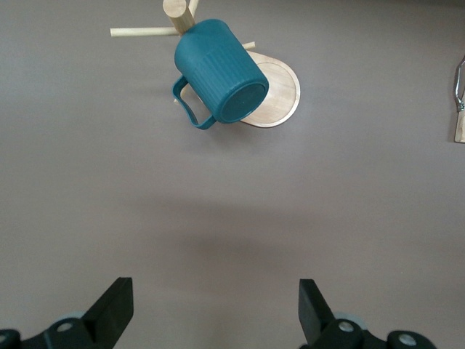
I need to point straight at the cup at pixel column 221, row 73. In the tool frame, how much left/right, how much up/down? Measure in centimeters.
left 0.5cm, up 16.5cm
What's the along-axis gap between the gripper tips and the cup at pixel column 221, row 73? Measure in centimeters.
approximately 16.4cm
